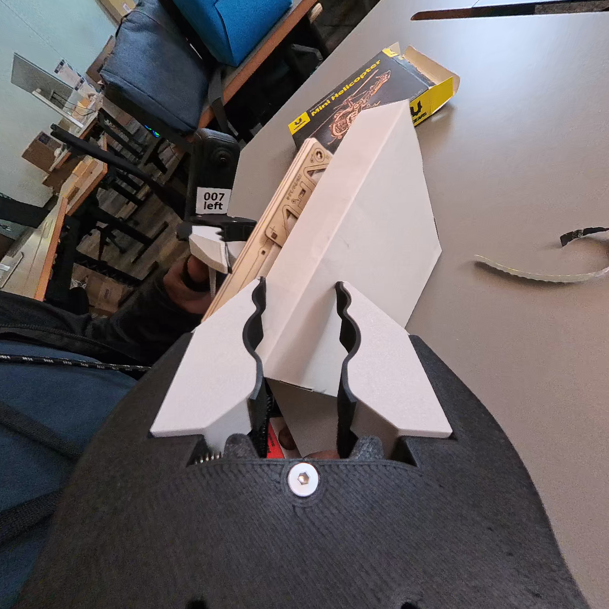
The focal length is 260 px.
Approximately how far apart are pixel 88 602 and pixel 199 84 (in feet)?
4.174

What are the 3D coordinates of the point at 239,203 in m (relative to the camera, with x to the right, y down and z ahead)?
(-0.138, -0.212, 0.537)

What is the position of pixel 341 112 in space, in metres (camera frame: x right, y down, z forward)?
(0.059, -0.309, 0.412)

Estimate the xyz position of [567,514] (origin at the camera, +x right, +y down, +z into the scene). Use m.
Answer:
(0.174, 0.138, 0.168)

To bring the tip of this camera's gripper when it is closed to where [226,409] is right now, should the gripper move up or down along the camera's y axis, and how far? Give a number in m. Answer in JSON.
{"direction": "down", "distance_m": 0.042}

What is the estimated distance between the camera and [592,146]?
0.245 m

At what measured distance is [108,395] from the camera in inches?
9.55

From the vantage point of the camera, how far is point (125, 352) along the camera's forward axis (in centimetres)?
34.9

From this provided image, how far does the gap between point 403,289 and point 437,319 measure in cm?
5.9

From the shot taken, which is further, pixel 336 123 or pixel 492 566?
pixel 336 123

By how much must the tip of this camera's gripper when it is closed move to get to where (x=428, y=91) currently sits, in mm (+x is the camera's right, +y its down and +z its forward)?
(163, -263, 180)

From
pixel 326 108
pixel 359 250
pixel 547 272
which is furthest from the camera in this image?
pixel 326 108

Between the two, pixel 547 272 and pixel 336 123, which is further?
pixel 336 123

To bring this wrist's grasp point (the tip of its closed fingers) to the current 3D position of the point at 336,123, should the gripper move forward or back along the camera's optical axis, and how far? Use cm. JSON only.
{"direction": "forward", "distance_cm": 25.4}

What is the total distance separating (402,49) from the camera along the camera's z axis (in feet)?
1.498

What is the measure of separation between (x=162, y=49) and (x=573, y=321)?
1.279 metres

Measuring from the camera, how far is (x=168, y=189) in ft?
4.550

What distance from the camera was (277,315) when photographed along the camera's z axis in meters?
0.139

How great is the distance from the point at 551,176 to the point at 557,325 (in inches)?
6.13

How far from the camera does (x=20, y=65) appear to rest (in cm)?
247.6

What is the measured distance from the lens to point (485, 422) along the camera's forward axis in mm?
66

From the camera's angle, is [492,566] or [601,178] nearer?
[492,566]

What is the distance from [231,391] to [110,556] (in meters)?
0.036

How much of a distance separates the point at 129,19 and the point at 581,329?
1355 millimetres

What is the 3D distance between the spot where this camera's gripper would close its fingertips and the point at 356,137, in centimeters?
10.0

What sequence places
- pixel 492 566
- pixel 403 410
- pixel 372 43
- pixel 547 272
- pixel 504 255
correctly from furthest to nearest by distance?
pixel 372 43 → pixel 504 255 → pixel 547 272 → pixel 403 410 → pixel 492 566

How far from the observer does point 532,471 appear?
0.603ft
